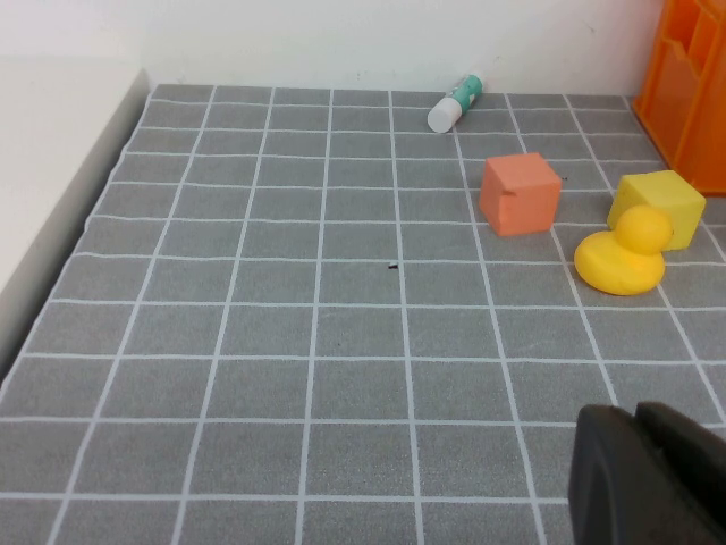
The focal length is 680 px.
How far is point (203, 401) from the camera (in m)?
0.326
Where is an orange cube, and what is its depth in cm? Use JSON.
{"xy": [520, 186], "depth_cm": 40.8}
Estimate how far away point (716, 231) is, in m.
0.439
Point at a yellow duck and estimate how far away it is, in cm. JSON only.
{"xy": [621, 261], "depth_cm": 38.2}
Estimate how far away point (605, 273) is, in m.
0.383
